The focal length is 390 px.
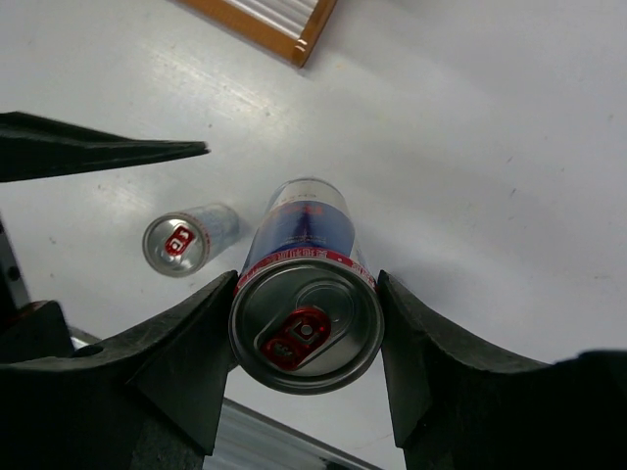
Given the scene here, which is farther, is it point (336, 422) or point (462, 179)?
point (336, 422)

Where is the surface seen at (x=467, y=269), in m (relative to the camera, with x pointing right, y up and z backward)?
(0.170, -0.043, -0.444)

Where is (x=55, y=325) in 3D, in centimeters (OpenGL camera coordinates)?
(-11.8, -4.1, -16.9)

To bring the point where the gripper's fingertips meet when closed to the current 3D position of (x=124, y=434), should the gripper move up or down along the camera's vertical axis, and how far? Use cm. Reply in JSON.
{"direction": "down", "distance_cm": 1.7}

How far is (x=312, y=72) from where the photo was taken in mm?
411

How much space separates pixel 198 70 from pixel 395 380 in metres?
0.400

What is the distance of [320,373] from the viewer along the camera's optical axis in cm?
12.8

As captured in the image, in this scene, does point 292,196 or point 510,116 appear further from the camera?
point 510,116

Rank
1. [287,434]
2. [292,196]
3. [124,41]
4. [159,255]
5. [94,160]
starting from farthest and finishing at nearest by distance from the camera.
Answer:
[287,434] → [124,41] → [159,255] → [292,196] → [94,160]

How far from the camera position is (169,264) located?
0.304 meters

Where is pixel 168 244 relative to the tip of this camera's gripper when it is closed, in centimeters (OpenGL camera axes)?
(-11.5, 0.9, -15.2)

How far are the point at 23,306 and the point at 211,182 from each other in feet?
0.927

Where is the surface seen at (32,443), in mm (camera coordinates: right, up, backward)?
(-37, -27, -49)

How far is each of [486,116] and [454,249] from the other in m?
0.152

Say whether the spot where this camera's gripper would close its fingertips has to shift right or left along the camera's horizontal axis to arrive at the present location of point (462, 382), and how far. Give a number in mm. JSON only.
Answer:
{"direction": "right", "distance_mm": 26}

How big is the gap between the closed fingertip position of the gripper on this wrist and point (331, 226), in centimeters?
2.3

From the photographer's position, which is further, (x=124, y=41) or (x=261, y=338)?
(x=124, y=41)

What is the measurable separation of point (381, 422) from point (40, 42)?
1.887 feet

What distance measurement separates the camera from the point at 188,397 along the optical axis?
0.092m

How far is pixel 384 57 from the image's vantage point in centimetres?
41.0

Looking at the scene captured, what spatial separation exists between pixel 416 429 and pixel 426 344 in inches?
0.79

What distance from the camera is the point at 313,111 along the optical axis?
0.417 metres

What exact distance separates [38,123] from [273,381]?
13.4 centimetres

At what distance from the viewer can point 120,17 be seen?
0.400 meters

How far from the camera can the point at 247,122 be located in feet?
1.371

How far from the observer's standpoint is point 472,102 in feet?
1.372

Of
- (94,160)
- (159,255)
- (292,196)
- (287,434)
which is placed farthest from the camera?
(287,434)
